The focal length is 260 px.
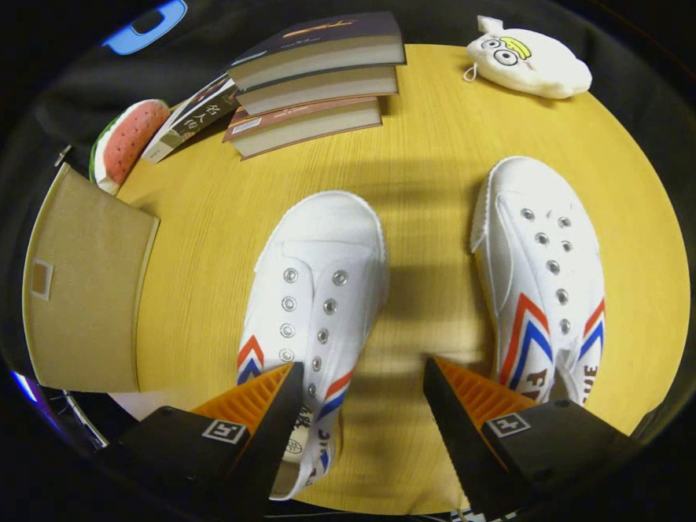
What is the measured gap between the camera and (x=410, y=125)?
0.764ft

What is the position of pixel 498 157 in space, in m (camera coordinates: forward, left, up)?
(0.197, -0.141, 0.115)

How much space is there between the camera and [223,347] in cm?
20.8

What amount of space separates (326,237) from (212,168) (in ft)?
0.799

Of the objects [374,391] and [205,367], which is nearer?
[374,391]

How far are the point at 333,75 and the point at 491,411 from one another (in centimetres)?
28.9

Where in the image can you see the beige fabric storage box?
(86, 294)

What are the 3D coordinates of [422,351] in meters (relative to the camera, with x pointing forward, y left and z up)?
(0.168, -0.053, -0.074)

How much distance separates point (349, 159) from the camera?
0.768 feet

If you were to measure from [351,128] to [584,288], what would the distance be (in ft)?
0.873

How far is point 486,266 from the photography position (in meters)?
0.140

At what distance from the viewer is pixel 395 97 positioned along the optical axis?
255mm

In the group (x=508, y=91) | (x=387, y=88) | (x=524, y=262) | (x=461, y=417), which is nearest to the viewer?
(x=461, y=417)

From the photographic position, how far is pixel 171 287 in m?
0.248

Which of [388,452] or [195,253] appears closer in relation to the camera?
[388,452]

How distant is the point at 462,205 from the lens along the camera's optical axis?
7.60 inches

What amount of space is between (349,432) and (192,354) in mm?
177

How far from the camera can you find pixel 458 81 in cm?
25.0
